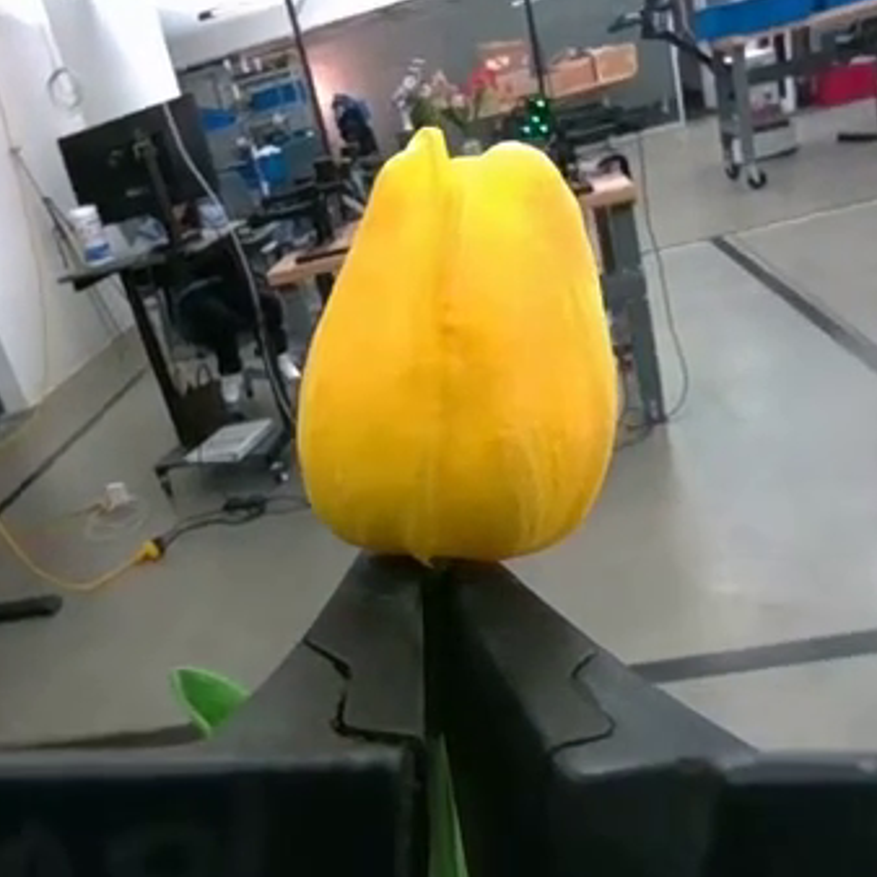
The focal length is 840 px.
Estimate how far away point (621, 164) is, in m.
2.878
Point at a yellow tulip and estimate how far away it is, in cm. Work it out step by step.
Position in the image: (460, 382)
Edges: (316, 327), (614, 374)
Apparent size = √((614 − 316)² + (374 − 327)²) = 302 px
Physical size ≈ 3.5 cm
Depth = focal length × physical size / apparent size = 840 × 3.5 / 302 = 9.7 cm
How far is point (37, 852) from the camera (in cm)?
3.5
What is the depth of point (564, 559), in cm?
231.1
